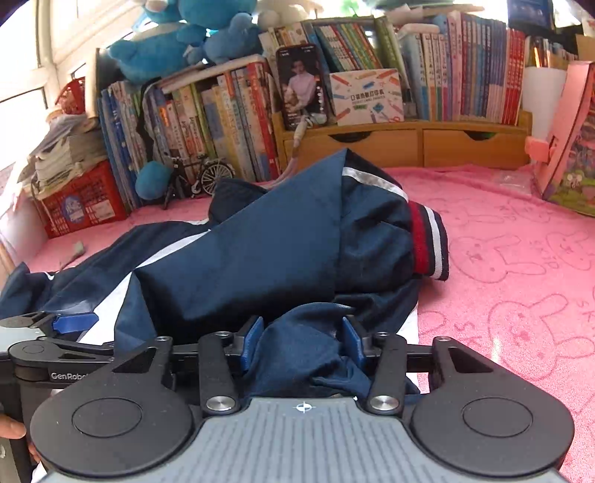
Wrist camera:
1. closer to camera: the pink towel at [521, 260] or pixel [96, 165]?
The pink towel at [521, 260].
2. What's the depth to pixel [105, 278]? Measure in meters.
0.26 m.
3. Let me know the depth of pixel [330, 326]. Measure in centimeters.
14 cm.
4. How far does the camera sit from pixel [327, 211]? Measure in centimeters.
18 cm.
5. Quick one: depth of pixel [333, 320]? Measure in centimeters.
14 cm.
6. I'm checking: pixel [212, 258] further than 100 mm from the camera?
Yes.
